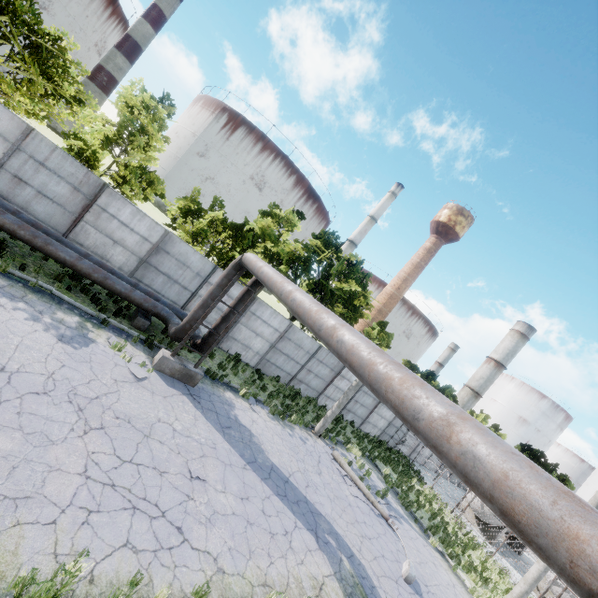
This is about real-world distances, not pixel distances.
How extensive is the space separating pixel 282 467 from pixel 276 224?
17773 millimetres

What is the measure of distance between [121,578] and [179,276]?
12.2 metres

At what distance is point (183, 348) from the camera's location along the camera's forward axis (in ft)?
44.1

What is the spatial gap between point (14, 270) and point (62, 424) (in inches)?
245

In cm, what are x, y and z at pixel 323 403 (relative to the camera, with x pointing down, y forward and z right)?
(771, 2212, 183)

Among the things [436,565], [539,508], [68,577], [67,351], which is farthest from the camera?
[436,565]

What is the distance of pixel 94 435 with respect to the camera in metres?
6.57

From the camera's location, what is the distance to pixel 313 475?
12227 mm

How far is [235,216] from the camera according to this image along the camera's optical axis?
74875mm

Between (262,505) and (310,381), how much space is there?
12.5m

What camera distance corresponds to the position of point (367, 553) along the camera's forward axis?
10.2 meters

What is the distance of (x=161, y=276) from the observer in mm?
14758

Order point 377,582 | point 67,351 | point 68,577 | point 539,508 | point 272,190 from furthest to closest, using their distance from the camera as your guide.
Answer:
1. point 272,190
2. point 377,582
3. point 67,351
4. point 68,577
5. point 539,508

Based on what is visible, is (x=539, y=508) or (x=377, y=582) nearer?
(x=539, y=508)

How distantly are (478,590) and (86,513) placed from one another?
18.1 meters

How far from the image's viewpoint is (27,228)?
9883mm

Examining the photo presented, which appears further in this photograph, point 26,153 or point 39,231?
point 26,153

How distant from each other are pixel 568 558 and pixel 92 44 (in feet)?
340

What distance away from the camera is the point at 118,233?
43.7 ft

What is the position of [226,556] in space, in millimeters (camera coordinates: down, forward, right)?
(5451, 6332, -1534)

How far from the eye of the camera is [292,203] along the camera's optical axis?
262 feet

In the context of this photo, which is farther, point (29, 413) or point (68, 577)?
point (29, 413)

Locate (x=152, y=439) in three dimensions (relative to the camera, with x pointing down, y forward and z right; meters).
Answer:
(3.61, 7.68, -3.75)
